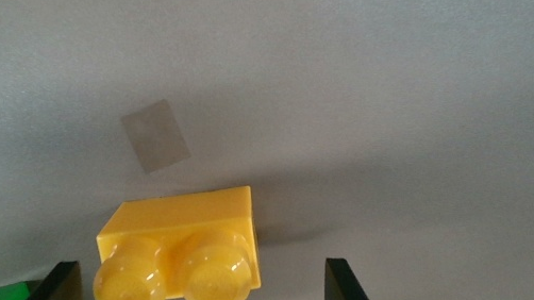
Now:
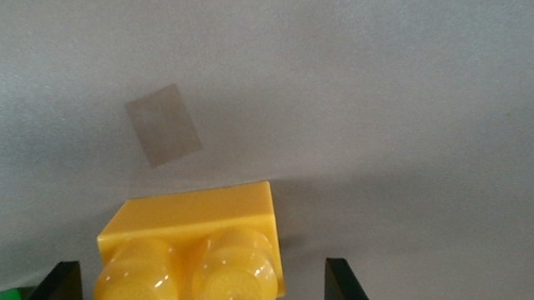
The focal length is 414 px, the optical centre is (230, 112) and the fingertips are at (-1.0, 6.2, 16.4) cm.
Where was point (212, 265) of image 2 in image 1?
[195, 260]
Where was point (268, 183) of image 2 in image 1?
[249, 187]
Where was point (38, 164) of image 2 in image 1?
[43, 170]
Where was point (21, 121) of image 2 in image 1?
[28, 132]
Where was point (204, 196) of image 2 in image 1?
[192, 199]
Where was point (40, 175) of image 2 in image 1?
[45, 180]
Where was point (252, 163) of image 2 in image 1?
[237, 166]
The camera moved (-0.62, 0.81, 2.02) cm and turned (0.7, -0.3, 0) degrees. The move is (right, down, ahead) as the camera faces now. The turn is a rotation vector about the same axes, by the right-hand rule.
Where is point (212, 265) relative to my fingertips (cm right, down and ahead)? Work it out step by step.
Same point in image 1: (195, 260)
Lens distortion: small
With the camera's turn undone = (195, 260) rotated by (-0.7, 0.3, 0) degrees = (197, 266)
Parallax in x = 197 - 212 = -15 px
Pixels from centre = 197 - 230 = -33 px
Depth = (focal length * move right - pixels from centre * move ahead) / parallax = (414 * (-0.62) - (-33) * 2.02) / (-15) = (-256.68 - (-66.66)) / (-15) = -190.02 / (-15) = 12.7 cm
Right of the camera = (x - centre x) * depth / focal length = (212 - 230) * 12.7 / 414 = -0.6 cm
Down from the camera = (y - centre y) * depth / focal length = (265 - 112) * 12.7 / 414 = 4.7 cm
From the fingertips = (right, down, depth) - fingertips = (-0.6, 4.7, 12.7) - (-1.0, 6.2, 16.4) = (0.4, -1.5, -3.7) cm
Between the fingers? no
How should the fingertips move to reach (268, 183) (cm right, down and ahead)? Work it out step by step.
Same point in image 1: (249, 187)
Lens distortion: small
With the camera's turn undone = (249, 187) rotated by (-0.7, 0.3, 0) degrees = (251, 192)
Parallax in x = 251 - 268 = -17 px
Pixels from centre = 251 - 230 = 21 px
Depth = (focal length * move right - pixels from centre * move ahead) / parallax = (414 * (-0.62) - 21 * 2.02) / (-17) = (-256.68 - 42.42) / (-17) = -299.1 / (-17) = 17.6 cm
Right of the camera = (x - centre x) * depth / focal length = (268 - 230) * 17.6 / 414 = 1.6 cm
Down from the camera = (y - centre y) * depth / focal length = (183 - 112) * 17.6 / 414 = 3.0 cm
From the fingertips = (right, down, depth) - fingertips = (1.6, 3.0, 17.6) - (-1.0, 6.2, 16.4) = (2.6, -3.2, 1.2) cm
Between the fingers? no
